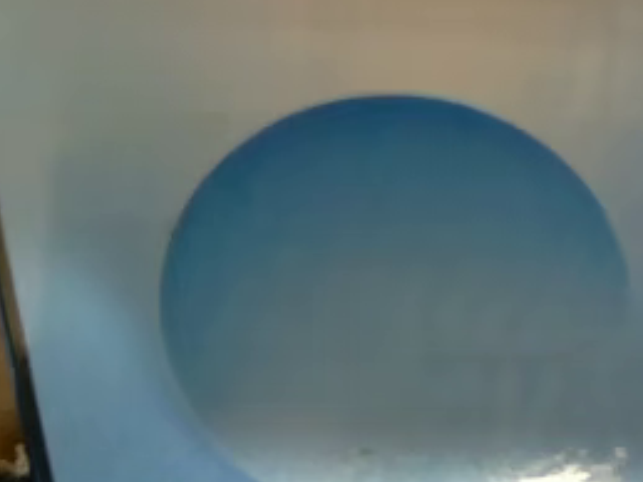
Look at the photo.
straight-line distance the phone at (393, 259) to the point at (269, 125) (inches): 0.6
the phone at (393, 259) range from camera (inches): 2.8
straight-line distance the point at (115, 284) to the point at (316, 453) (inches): 1.0
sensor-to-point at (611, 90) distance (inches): 2.5
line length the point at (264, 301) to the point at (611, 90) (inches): 1.4
